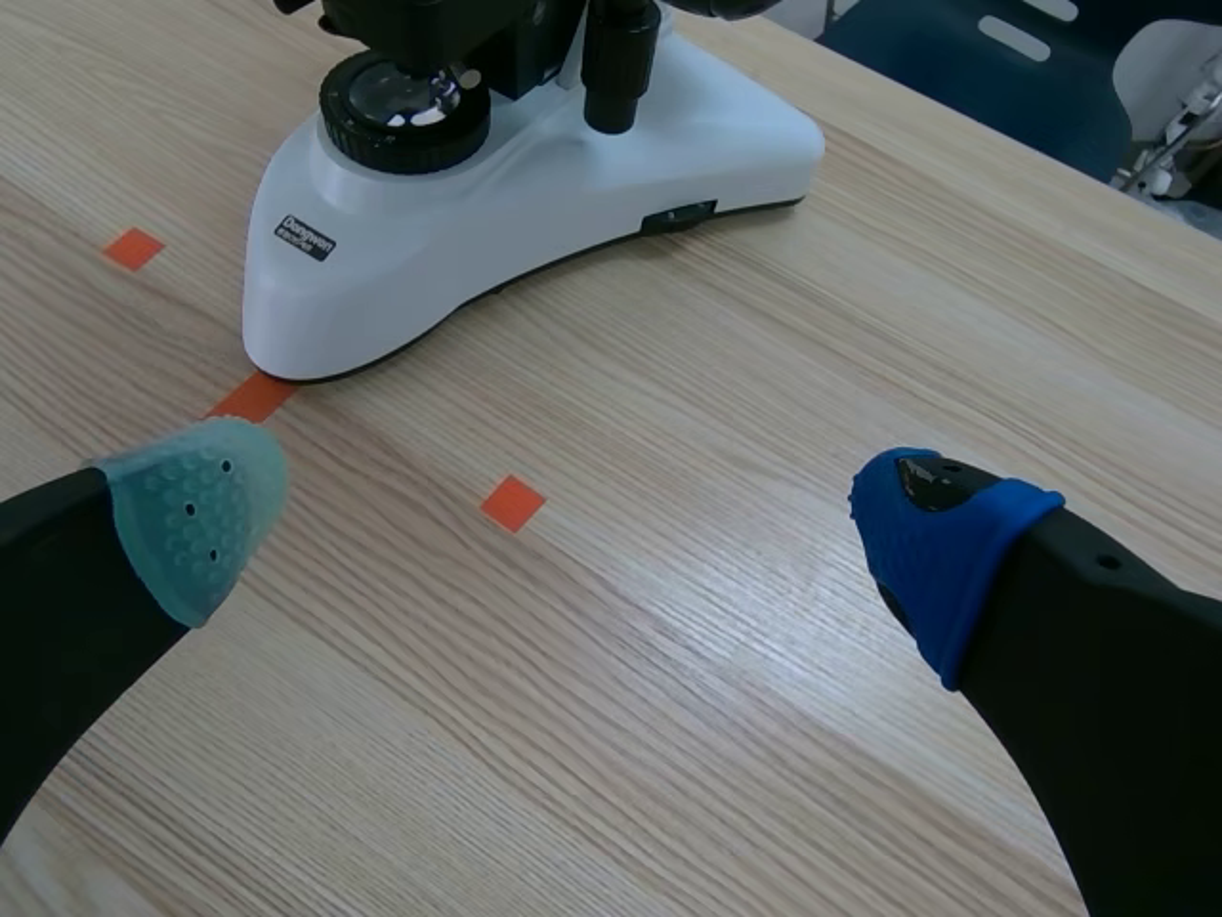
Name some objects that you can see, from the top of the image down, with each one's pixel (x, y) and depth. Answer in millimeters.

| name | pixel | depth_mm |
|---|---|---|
| dark blue chair | [1068, 107] | 977 |
| white microscope | [474, 148] | 291 |
| orange tape square | [132, 249] | 338 |
| orange tape square | [258, 396] | 311 |
| orange tape square | [512, 505] | 304 |

